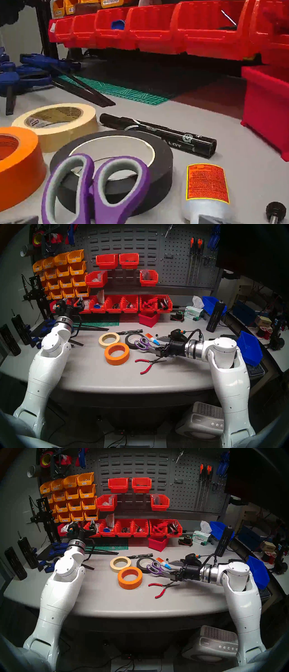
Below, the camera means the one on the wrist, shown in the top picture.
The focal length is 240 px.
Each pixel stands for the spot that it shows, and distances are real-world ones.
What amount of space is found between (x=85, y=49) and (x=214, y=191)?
0.95m

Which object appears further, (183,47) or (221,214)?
(183,47)

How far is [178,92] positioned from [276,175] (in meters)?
0.28

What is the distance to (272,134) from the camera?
261mm

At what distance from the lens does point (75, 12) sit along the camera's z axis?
599mm

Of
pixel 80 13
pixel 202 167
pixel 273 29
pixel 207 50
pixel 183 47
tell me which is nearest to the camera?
pixel 202 167

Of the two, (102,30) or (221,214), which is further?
(102,30)

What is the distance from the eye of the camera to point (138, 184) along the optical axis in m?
0.15

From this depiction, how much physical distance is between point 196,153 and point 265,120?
0.292 ft

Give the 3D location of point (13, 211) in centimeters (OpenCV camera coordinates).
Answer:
(-11.1, 8.2, 17.9)

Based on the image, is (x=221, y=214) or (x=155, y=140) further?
(x=155, y=140)

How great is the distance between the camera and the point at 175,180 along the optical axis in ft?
0.71

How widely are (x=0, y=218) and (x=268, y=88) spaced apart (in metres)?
0.29

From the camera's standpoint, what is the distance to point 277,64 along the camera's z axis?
27.6 cm

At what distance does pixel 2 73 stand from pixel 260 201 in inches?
23.82

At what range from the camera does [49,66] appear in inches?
25.80

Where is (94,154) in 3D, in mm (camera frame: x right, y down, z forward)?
(-50, 42, 239)

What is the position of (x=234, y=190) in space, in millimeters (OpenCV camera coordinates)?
(79, 65, 201)

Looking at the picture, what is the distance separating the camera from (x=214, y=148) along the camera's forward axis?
0.26 meters

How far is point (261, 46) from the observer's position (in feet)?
0.91

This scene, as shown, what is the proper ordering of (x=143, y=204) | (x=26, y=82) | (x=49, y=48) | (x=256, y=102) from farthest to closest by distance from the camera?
(x=49, y=48) → (x=26, y=82) → (x=256, y=102) → (x=143, y=204)

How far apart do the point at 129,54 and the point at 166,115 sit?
51.7 centimetres

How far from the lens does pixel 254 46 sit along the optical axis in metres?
0.30
